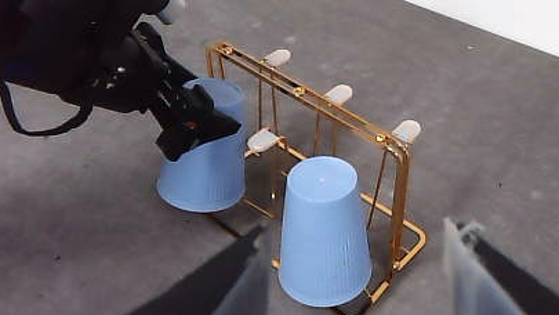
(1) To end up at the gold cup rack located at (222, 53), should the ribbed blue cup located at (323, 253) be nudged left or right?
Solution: Left
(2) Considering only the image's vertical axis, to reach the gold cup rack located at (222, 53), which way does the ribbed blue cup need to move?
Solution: Up
